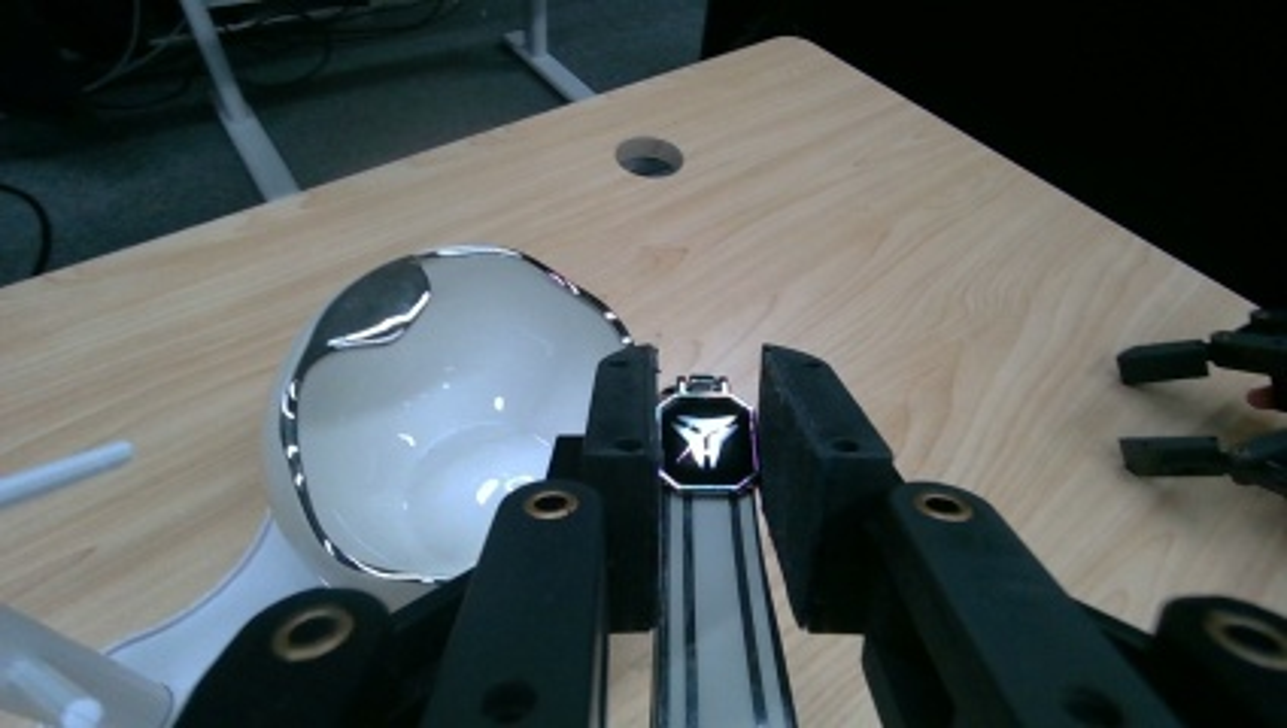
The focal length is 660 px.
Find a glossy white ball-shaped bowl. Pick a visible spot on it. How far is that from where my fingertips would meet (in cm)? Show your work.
Where the fingertips would meet: pixel (700, 408), depth: about 11.4 cm
Glossy white ball-shaped bowl: pixel (432, 411), depth: about 27.1 cm
Forward = object depth - fingertip depth = 27.1 - 11.4 = 15.7 cm
Right of the fingertips: about -9.7 cm
Down from the fingertips: about 1.2 cm
Distance = sqrt(forward^2 + right^2 + down^2) = sqrt(15.7^2 + (-9.7)^2 + 1.2^2) = 18.5 cm
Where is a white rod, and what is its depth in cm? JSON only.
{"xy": [62, 471], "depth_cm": 16.4}
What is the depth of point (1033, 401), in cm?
36.9
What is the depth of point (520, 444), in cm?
27.2
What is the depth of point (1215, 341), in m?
0.348
